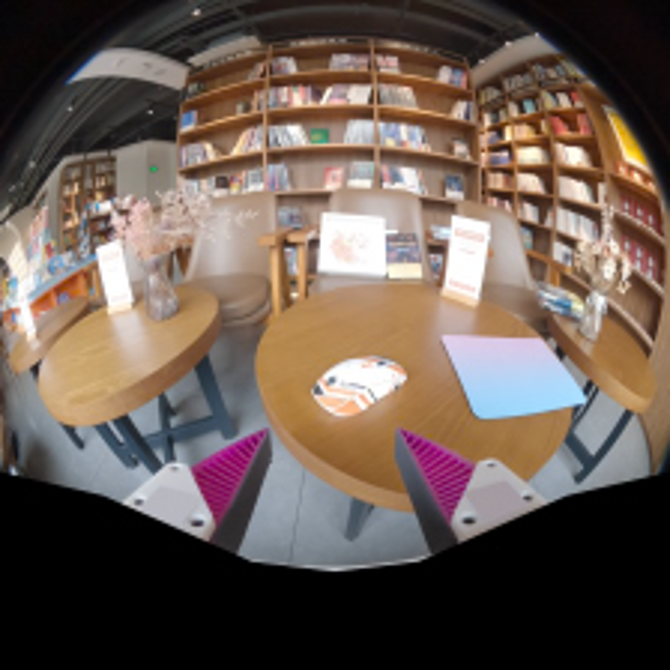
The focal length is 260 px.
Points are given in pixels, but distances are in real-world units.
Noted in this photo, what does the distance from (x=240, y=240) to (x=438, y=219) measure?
5.691 feet

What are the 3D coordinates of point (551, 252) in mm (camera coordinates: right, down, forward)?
(2110, -792, 1772)

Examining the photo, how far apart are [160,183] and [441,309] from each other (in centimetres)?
660.9

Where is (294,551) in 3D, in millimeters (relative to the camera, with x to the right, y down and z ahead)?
(-110, 587, 509)

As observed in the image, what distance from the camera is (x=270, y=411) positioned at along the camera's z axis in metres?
0.308

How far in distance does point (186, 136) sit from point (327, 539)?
278.7 centimetres

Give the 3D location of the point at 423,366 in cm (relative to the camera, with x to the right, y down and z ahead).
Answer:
(13.5, 5.0, 38.5)

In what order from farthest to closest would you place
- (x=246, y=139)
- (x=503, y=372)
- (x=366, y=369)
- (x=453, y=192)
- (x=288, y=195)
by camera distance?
(x=288, y=195), (x=453, y=192), (x=246, y=139), (x=503, y=372), (x=366, y=369)

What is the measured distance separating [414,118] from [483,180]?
7.732 ft

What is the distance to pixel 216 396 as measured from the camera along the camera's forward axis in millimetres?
730

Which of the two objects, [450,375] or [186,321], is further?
[186,321]

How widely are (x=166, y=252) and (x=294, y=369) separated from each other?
395 millimetres

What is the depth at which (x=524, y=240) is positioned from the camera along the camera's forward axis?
233.0 cm

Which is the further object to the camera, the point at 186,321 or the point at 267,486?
the point at 267,486

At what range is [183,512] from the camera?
0.062 m

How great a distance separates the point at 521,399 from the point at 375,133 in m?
1.975

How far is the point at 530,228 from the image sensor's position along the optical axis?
2.275m

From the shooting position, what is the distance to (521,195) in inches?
85.22

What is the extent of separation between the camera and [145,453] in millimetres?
417

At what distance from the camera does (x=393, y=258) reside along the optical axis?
107.1 centimetres

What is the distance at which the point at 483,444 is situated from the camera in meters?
0.251

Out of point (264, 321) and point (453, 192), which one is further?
point (453, 192)

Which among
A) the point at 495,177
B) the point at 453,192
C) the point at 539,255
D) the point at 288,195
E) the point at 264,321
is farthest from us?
the point at 495,177
